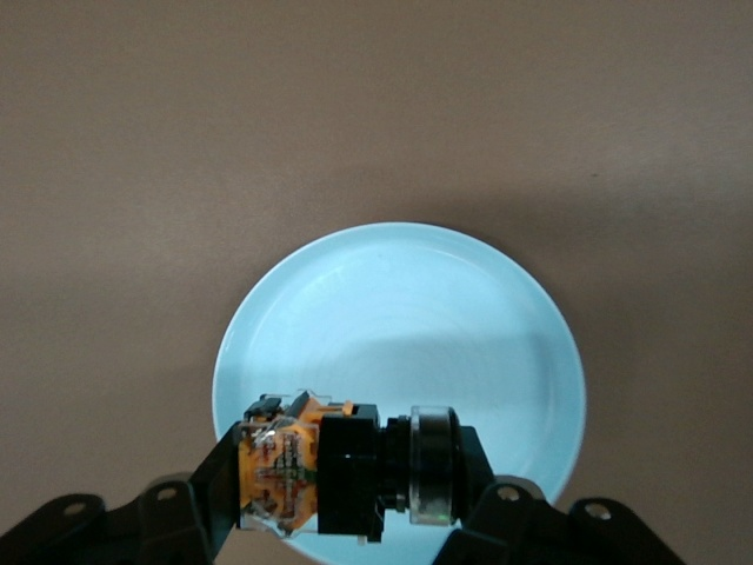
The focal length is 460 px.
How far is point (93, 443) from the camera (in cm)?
25.3
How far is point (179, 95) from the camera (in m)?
0.228
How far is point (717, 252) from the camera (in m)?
0.229
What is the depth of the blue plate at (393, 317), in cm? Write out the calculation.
True span ≈ 17.3 cm
Opposite edges: (235, 314), (583, 380)
Span in pixels = √((583 - 235)² + (380 - 314)²) = 354 px
Distance = focal length × true span / span in pixels = 460 × 17.3 / 354 = 22.5 cm
